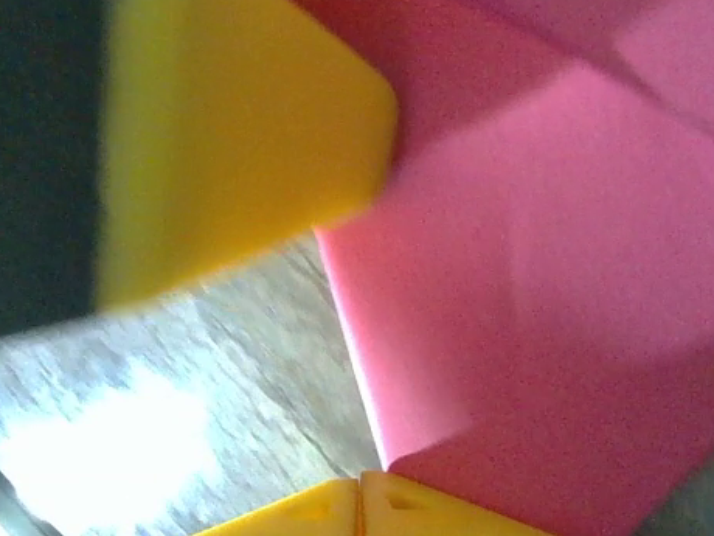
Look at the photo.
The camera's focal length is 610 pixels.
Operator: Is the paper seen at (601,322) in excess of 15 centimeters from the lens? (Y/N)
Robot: N
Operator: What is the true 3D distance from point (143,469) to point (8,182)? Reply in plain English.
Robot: The straight-line distance between point (143,469) and point (8,182) is 11.8 centimeters.
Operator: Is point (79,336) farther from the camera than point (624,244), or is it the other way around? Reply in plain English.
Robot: Of point (79,336) and point (624,244), the one sitting further away is point (79,336).
